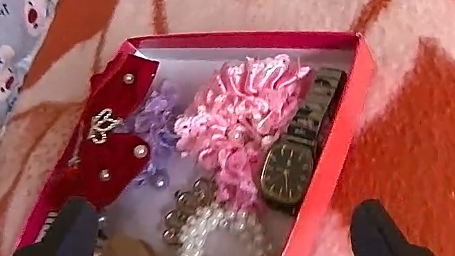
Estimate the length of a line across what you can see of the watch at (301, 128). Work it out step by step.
Physical size ≈ 7.7 cm
Edges: (274, 208), (322, 68)
Size in the image = sqrt((322 - 274)^2 + (208 - 68)^2) = 148 px
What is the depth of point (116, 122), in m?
0.276
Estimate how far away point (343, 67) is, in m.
0.223
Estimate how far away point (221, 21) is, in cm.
32.7
